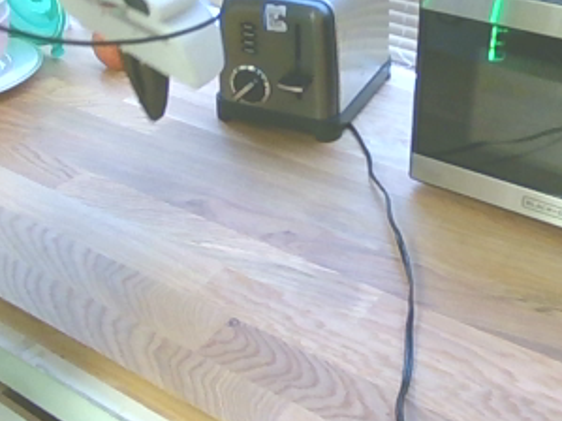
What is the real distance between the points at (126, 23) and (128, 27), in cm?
0.4
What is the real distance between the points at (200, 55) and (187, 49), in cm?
1.6
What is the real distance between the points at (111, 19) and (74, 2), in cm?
5.8
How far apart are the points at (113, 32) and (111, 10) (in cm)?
2.8
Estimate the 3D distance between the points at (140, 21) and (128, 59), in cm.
7.7
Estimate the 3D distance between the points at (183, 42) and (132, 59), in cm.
12.5
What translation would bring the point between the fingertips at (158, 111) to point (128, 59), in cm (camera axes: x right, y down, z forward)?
-1.7, -5.0, -5.1
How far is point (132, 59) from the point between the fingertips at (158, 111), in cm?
7.6
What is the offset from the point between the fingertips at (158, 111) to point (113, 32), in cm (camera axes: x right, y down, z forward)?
-2.3, -7.1, -7.9
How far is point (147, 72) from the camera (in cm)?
72.5
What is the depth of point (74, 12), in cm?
73.5
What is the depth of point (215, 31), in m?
0.648
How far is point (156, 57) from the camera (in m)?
0.680
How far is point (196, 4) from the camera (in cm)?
63.5
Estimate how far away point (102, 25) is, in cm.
71.2
